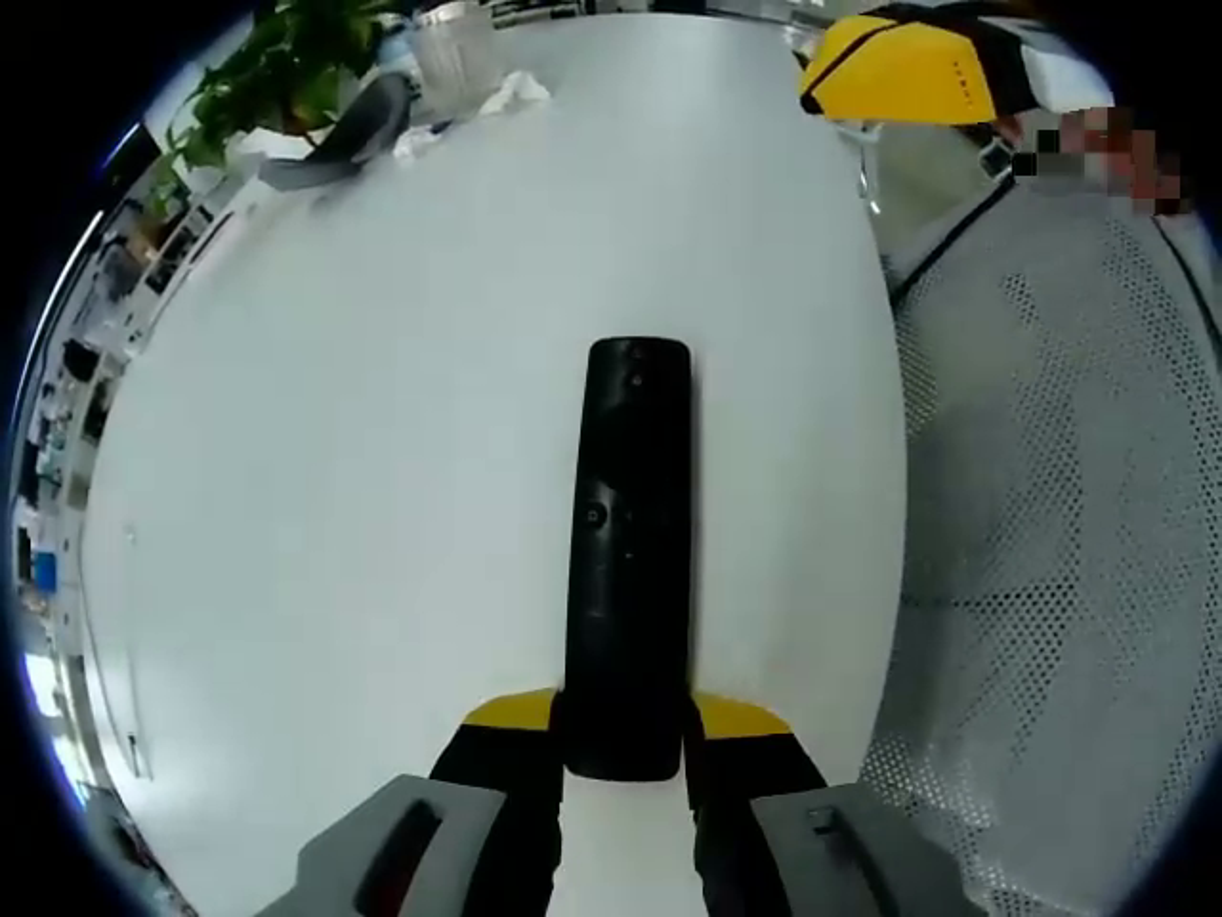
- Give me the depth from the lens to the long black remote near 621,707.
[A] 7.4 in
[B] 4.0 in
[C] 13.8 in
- B
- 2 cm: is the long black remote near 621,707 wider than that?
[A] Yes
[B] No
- A
